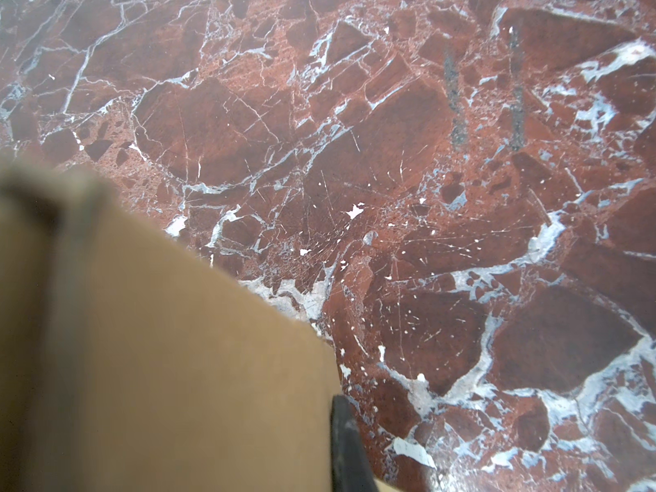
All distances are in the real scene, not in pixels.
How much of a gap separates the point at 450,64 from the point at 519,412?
249 mm

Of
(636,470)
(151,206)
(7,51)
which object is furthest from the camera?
(7,51)

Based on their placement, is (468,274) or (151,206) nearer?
(468,274)

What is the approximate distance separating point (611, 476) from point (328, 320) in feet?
0.600

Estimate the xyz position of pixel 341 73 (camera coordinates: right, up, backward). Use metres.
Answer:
(0.012, 0.146, -0.253)

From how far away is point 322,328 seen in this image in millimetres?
204

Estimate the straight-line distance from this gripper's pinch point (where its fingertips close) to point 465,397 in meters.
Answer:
0.131

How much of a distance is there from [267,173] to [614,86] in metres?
0.275

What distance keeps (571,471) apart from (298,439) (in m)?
0.199

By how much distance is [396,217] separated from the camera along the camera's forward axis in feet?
0.705

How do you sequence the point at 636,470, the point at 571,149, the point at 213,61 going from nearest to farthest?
1. the point at 636,470
2. the point at 571,149
3. the point at 213,61

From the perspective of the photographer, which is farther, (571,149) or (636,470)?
(571,149)

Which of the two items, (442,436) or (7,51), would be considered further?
(7,51)

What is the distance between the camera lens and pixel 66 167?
0.279 meters

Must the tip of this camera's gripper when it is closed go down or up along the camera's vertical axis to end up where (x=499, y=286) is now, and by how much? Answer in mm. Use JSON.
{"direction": "up", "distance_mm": 25}

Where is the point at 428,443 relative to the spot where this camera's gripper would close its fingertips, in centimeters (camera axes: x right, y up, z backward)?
(6.5, -6.7, -8.3)

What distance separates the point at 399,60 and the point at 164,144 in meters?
0.231

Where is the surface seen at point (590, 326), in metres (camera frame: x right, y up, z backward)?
(0.167, -0.048, -0.179)

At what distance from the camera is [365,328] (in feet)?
0.654

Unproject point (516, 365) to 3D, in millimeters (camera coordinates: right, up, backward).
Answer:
(122, -72, -180)

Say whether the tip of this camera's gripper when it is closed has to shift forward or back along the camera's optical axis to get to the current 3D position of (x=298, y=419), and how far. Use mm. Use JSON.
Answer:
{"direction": "back", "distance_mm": 30}

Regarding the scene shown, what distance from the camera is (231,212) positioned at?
0.778 feet

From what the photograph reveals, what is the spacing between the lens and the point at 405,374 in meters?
0.189

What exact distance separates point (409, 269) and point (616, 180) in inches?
6.07

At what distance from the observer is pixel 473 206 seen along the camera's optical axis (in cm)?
20.8

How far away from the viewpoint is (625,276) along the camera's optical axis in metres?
0.183

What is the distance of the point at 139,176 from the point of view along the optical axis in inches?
10.30
